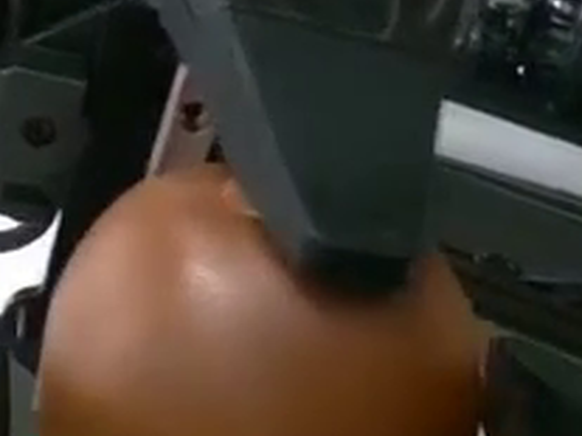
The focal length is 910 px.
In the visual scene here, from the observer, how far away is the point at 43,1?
0.503ft

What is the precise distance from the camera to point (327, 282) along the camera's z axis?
3.92 inches

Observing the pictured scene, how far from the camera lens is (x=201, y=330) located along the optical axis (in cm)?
9.6

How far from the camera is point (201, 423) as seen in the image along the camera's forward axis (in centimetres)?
9.4

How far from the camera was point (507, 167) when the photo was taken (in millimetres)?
3515

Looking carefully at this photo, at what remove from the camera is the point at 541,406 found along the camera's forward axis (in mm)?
95

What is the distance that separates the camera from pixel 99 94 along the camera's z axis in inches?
5.81

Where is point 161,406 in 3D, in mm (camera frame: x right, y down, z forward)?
(-14, 20, 95)

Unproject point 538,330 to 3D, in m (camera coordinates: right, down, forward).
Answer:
(0.174, 0.081, 0.684)

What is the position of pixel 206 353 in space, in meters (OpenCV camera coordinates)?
(-0.009, 0.014, 0.095)

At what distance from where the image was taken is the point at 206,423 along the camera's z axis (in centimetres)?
9.4

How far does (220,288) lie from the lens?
9.7 centimetres

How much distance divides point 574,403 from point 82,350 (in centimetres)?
5.1
